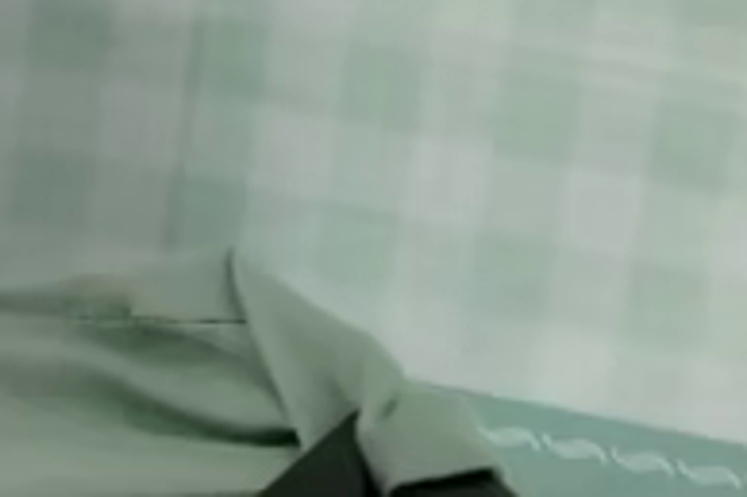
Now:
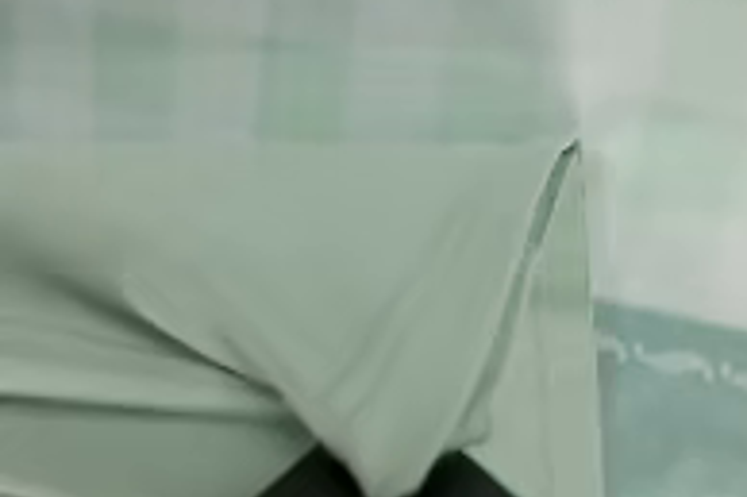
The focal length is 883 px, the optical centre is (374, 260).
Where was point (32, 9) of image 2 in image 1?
out of view
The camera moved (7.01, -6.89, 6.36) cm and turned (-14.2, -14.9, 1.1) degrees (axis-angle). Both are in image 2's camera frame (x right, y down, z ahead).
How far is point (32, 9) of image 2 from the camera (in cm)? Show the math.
Match in image 1: out of view, so can't triangulate
Estimated depth ≈ 39.7 cm
